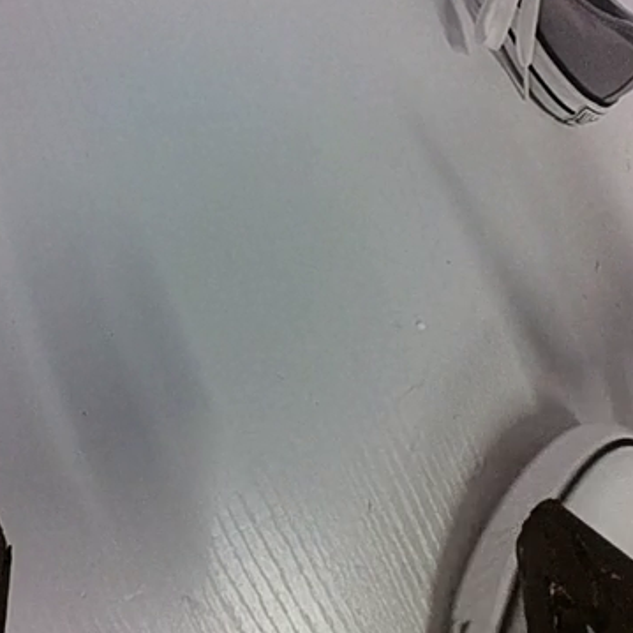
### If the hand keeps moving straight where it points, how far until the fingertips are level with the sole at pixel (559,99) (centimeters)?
22.8 cm.

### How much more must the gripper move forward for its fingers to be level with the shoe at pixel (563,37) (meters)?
0.226 m.

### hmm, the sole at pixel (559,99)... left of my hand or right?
Right.

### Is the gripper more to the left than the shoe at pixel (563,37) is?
Yes.

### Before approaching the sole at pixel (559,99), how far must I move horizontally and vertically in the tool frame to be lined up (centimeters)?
Right: 15.3 cm; up: 2.8 cm.

